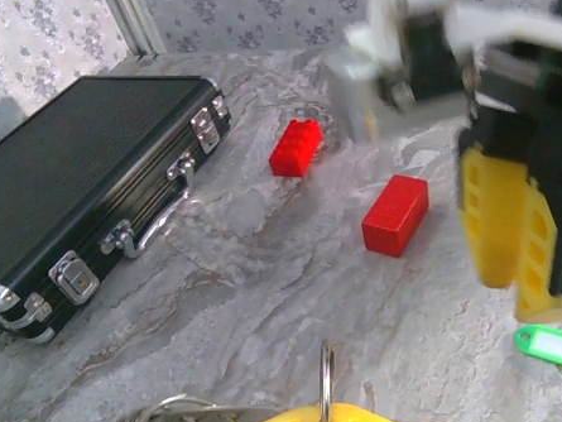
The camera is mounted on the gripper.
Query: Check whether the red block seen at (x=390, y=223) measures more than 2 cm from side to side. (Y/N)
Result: Y
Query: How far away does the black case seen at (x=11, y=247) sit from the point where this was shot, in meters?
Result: About 0.373 m.
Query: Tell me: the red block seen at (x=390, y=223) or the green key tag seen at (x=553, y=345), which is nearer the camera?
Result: That's the green key tag.
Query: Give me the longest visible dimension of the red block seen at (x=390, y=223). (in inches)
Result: Roughly 2.6 in at its longest.
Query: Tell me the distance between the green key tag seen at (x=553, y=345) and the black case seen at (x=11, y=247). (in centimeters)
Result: That's roughly 38.7 cm.
